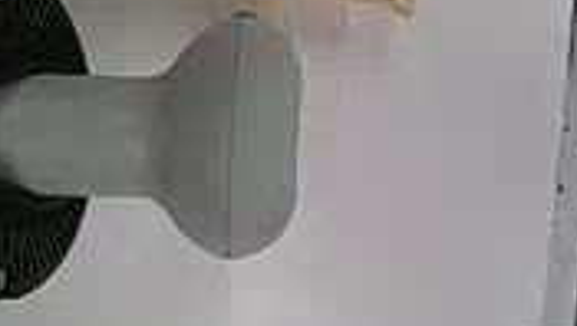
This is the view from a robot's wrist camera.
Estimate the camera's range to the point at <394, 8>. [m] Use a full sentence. Relative to the camera, the point at <394, 8> sits at a depth of 0.352 m.
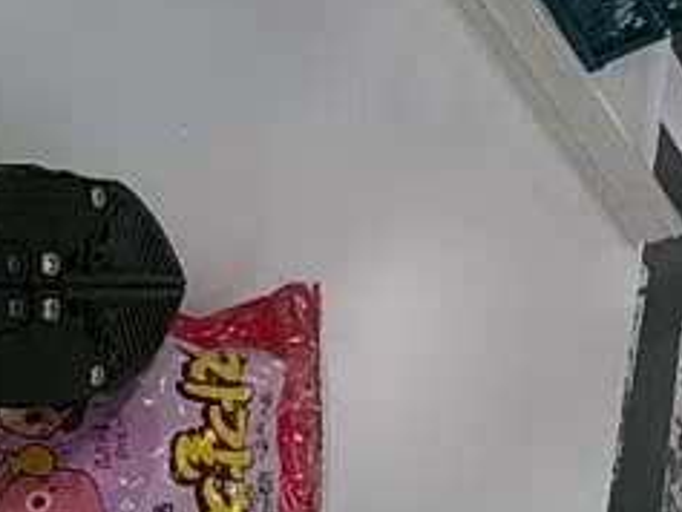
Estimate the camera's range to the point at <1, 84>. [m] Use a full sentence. Relative to the camera, the point at <1, 84> sits at a depth of 0.219 m.
